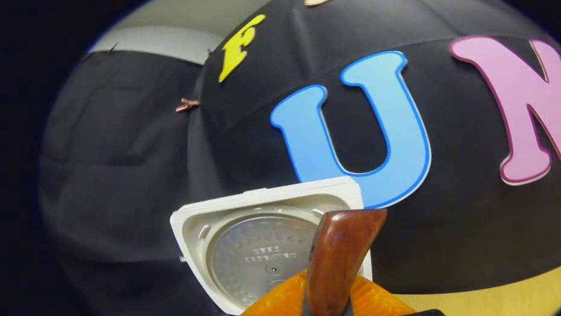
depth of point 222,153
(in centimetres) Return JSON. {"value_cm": 62}
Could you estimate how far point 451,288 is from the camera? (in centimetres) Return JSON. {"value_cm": 20}
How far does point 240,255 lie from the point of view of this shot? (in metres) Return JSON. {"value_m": 0.19}
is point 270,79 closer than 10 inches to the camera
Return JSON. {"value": false}
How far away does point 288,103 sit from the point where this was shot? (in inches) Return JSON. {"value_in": 17}
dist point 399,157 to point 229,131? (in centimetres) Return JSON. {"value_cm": 48}
